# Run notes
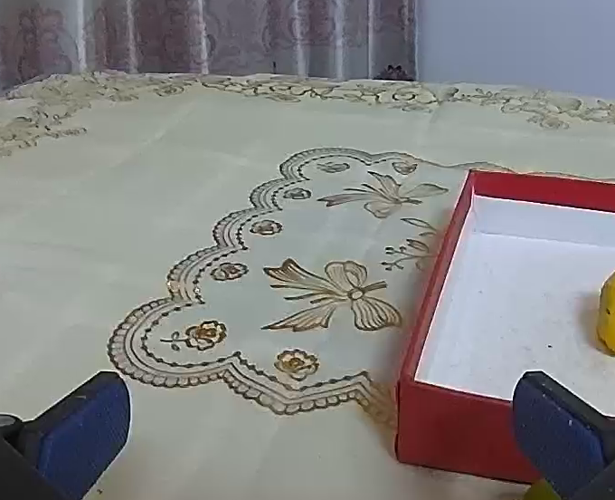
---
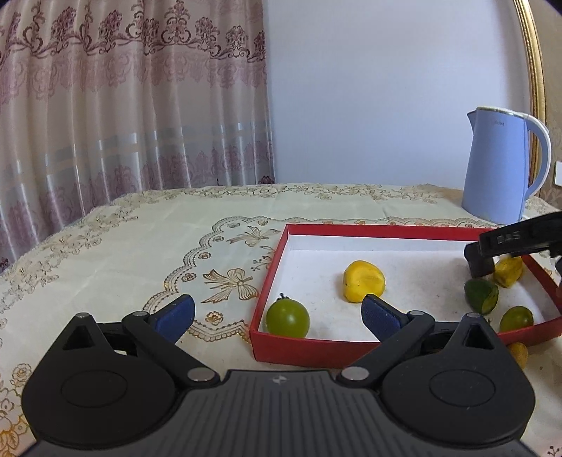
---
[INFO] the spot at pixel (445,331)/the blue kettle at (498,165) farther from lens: blue kettle at (498,165)
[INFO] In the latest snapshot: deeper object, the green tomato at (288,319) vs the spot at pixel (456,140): spot at pixel (456,140)
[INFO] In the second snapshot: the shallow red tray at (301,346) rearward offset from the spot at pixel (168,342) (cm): 8.9
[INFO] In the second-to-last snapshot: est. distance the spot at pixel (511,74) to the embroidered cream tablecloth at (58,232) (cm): 112.0
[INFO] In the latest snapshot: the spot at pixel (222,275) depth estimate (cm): 29.6
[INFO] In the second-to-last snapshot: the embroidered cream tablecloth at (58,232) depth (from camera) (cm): 37.2
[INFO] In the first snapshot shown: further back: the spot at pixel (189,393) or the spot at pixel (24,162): spot at pixel (24,162)
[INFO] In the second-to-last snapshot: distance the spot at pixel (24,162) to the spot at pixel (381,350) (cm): 34.9
